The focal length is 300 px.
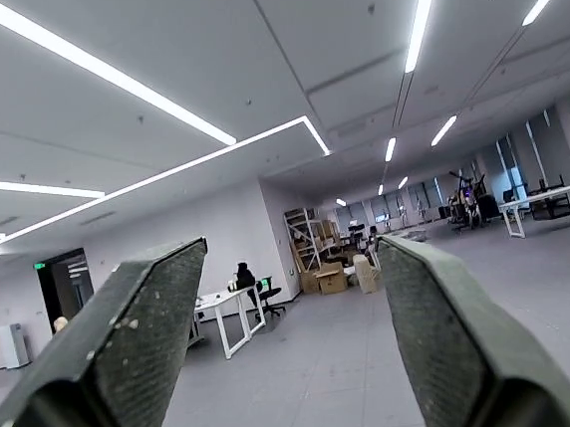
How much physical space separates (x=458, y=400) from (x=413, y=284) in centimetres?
2.5

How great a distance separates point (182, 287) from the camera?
0.09 metres

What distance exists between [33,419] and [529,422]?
0.08 meters

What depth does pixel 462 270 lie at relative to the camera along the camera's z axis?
6.4cm

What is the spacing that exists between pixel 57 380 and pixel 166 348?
0.083 feet

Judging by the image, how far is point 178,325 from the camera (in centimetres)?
8.2

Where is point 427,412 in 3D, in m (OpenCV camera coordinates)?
(0.032, 0.046, 0.066)

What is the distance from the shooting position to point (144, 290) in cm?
6.8

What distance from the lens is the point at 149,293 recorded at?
0.07 meters

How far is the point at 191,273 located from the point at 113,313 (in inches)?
1.16

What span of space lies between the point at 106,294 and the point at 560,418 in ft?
0.27

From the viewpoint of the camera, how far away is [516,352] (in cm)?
4.8

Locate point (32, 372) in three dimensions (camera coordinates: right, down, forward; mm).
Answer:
(-46, 29, 54)

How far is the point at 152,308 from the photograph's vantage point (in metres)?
0.07

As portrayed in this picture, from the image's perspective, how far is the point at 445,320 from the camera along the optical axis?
59 mm

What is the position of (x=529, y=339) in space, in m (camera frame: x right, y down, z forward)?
(0.042, 0.022, 0.050)

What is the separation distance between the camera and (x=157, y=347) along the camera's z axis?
7.2 cm
